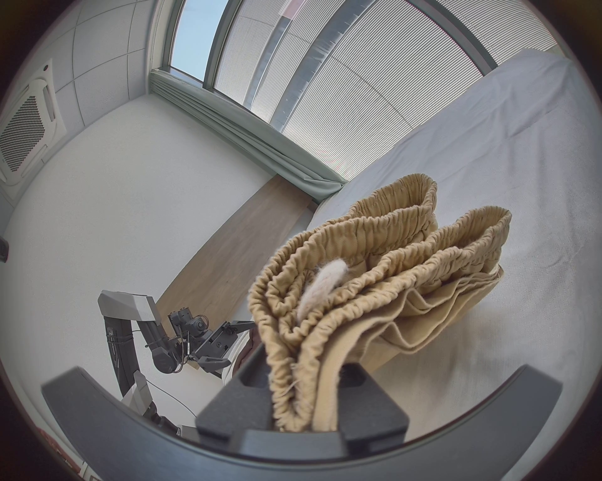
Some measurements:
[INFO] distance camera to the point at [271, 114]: 109.3 cm
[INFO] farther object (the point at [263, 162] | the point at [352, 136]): The point at [263, 162]
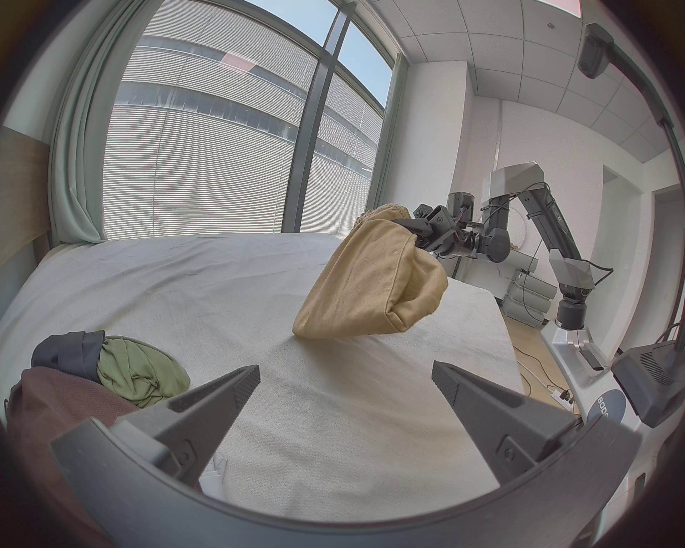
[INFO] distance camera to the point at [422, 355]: 35.3 cm
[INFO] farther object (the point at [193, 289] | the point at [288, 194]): The point at [288, 194]
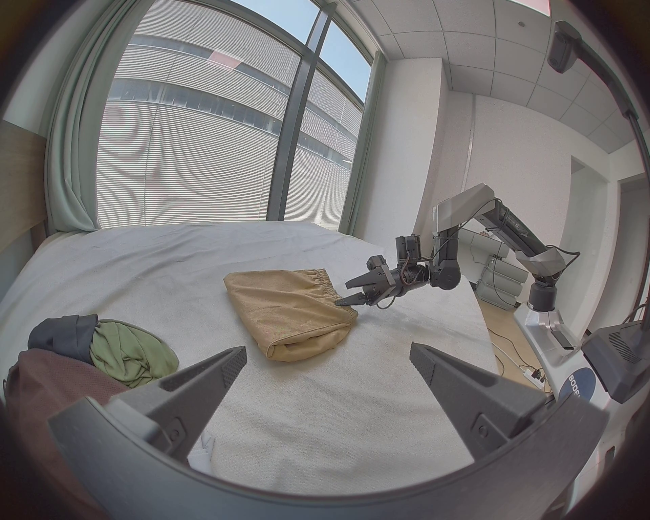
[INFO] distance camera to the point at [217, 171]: 101.8 cm
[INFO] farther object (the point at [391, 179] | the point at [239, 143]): The point at [391, 179]
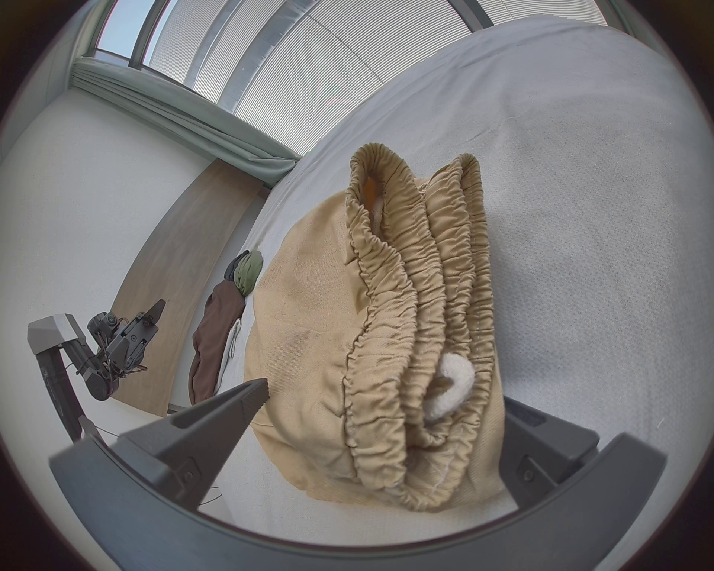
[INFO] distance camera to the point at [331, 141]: 59.4 cm
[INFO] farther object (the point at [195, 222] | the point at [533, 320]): The point at [195, 222]
